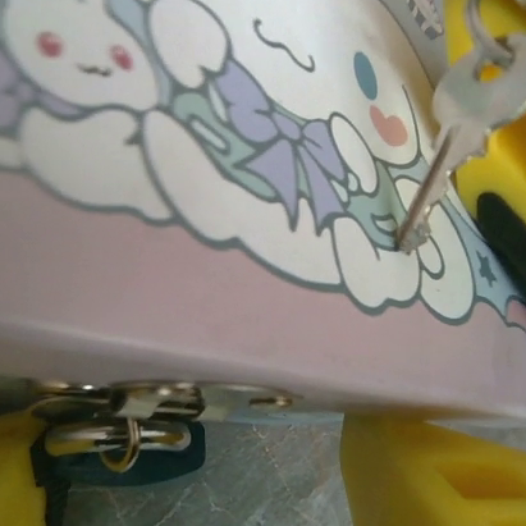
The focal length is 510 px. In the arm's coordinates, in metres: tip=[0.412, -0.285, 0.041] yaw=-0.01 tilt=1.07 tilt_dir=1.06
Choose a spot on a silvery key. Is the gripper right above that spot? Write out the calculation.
Silvery key: pixel (486, 88)
Where the gripper would land: (204, 429)
Error right in the picture ≈ -0.002 m
Error up in the picture ≈ 0.039 m
Picture right, in the arm's axes = (cos(yaw), sin(yaw)) = (cos(-0.01), sin(-0.01)) = (1.000, -0.010)
Picture up, in the arm's axes = (-sin(yaw), cos(yaw)) = (0.010, 1.000)
Move = error right · picture right + error up · picture up = -0.002 · (1.000, -0.010) + 0.039 · (0.010, 1.000) = (-0.002, 0.039) m
Target = tip + move = (0.412, -0.285) + (-0.002, 0.039) = (0.410, -0.246) m
Distance to move = √((-0.002)² + 0.039²) = 0.039 m
Lined up (within 0.02 m)? 0.039 ≥ 0.02, so no
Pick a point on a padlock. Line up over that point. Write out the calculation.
Padlock: pixel (122, 438)
Where the gripper would land: (204, 429)
Error right in the picture ≈ -0.023 m
Error up in the picture ≈ -0.003 m
Picture right, in the arm's axes = (cos(yaw), sin(yaw)) = (cos(-0.01), sin(-0.01)) = (1.000, -0.010)
Picture up, in the arm's axes = (-sin(yaw), cos(yaw)) = (0.010, 1.000)
Move = error right · picture right + error up · picture up = -0.023 · (1.000, -0.010) + (-0.003) · (0.010, 1.000) = (-0.023, -0.003) m
Target = tip + move = (0.412, -0.285) + (-0.023, -0.003) = (0.389, -0.288) m
Distance to move = √((-0.023)² + (-0.003)²) = 0.023 m
Lined up to begin with (within 0.02 m)? 0.023 ≥ 0.02, so no
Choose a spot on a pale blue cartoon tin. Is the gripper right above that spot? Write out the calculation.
Pale blue cartoon tin: pixel (181, 127)
Where the gripper would land: (204, 429)
Error right in the picture ≈ -0.041 m
Error up in the picture ≈ 0.023 m
Picture right, in the arm's axes = (cos(yaw), sin(yaw)) = (cos(-0.01), sin(-0.01)) = (1.000, -0.010)
Picture up, in the arm's axes = (-sin(yaw), cos(yaw)) = (0.010, 1.000)
Move = error right · picture right + error up · picture up = -0.041 · (1.000, -0.010) + 0.023 · (0.010, 1.000) = (-0.041, 0.023) m
Target = tip + move = (0.412, -0.285) + (-0.041, 0.023) = (0.371, -0.262) m
Distance to move = √((-0.041)² + 0.023²) = 0.047 m
Lined up (within 0.02 m)? 0.047 ≥ 0.02, so no
